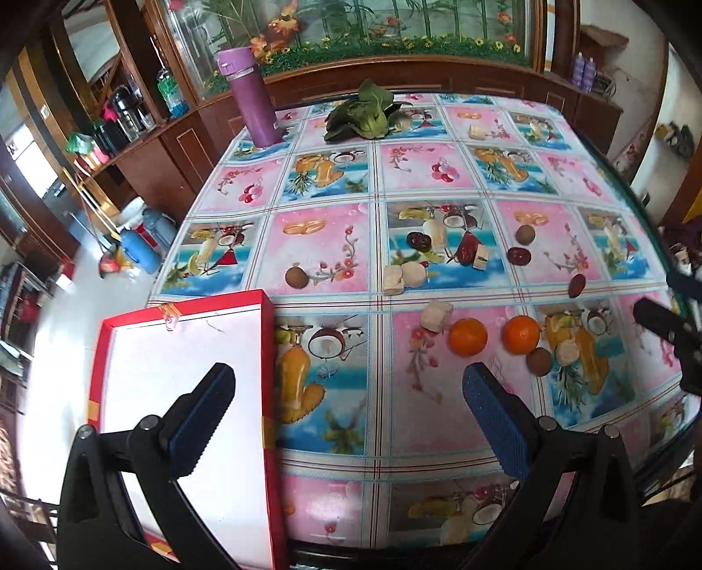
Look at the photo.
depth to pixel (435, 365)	21.4 centimeters
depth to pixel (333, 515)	15.5 centimeters
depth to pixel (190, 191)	129.5 centimeters
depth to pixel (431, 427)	18.7 centimeters
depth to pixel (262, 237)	32.7 centimeters
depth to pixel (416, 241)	26.9 centimeters
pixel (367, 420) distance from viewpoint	19.8 centimeters
